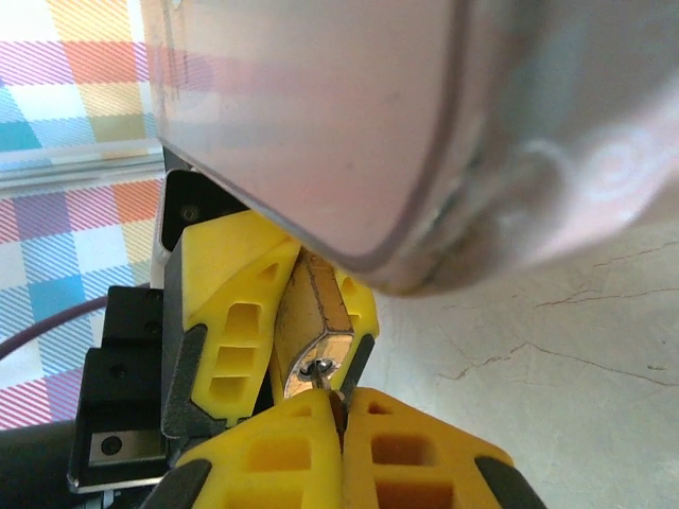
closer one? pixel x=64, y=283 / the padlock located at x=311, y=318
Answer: the padlock located at x=311, y=318
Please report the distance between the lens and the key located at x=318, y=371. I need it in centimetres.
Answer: 10.6cm
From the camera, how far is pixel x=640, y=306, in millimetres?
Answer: 112mm
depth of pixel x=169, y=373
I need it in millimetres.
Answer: 114mm
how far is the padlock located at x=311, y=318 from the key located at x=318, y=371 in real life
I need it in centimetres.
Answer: 1.5cm
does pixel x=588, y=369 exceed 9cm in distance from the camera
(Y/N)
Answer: Y
